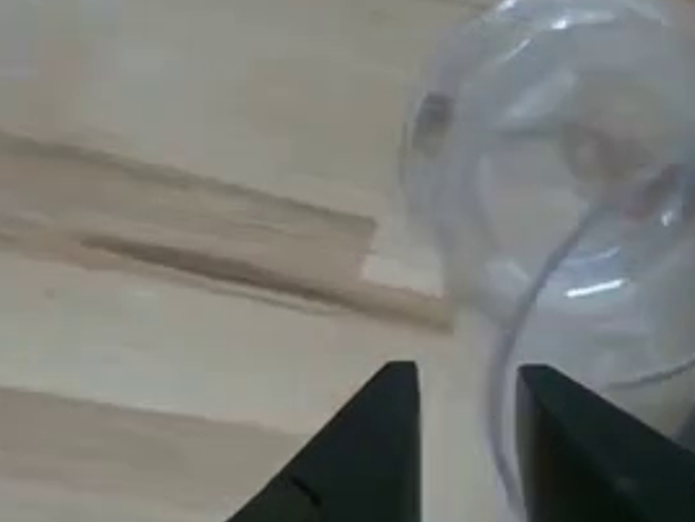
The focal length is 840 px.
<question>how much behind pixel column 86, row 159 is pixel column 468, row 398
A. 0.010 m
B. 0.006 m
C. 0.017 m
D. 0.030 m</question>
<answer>D. 0.030 m</answer>
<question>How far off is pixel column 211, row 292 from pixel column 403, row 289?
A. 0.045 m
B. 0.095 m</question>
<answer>A. 0.045 m</answer>
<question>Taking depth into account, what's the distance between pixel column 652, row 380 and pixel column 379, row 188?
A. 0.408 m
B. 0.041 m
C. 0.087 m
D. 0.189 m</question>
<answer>C. 0.087 m</answer>
